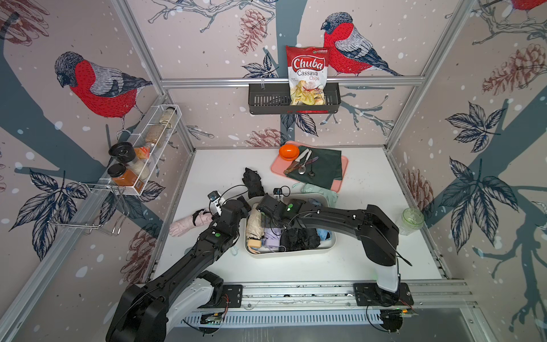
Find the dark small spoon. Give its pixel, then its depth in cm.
(312, 174), 108.0 cm
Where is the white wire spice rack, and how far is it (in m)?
(150, 142), 0.765 m
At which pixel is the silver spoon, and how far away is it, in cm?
(302, 169), 112.1 cm
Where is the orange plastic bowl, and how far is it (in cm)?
(288, 152), 116.6 cm
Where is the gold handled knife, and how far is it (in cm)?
(295, 163), 115.6 cm
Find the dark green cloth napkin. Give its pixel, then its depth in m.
(320, 167), 1.119 m
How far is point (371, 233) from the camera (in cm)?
46.4
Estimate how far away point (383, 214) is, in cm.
51.4
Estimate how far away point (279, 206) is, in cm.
66.6
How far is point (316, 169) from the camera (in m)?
1.117
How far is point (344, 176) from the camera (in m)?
1.088
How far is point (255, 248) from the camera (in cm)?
81.9
